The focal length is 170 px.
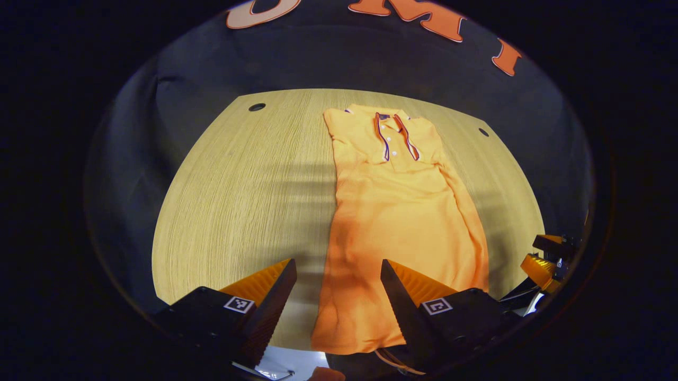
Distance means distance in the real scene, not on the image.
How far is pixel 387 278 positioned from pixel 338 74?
2.101ft

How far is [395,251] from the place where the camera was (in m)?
0.22

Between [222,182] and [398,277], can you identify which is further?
[222,182]

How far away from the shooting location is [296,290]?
18.6 centimetres

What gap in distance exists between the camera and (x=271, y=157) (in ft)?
1.01

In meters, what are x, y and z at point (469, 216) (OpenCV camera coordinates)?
(0.244, 0.048, 0.244)

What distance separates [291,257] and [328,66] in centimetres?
61.7

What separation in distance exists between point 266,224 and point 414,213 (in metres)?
0.23

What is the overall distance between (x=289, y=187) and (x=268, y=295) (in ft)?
0.70

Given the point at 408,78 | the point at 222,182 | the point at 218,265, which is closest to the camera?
the point at 218,265

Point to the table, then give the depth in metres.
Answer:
(243, 201), 0.253 metres

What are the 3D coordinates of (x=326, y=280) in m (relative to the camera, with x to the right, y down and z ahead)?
(-0.017, 0.131, 0.198)

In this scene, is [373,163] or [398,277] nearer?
[398,277]

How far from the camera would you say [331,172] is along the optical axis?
0.30 meters

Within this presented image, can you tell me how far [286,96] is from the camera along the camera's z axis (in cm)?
47.6

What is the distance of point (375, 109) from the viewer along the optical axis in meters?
0.42

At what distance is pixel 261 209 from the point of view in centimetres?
24.8

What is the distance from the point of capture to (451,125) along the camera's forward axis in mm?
446
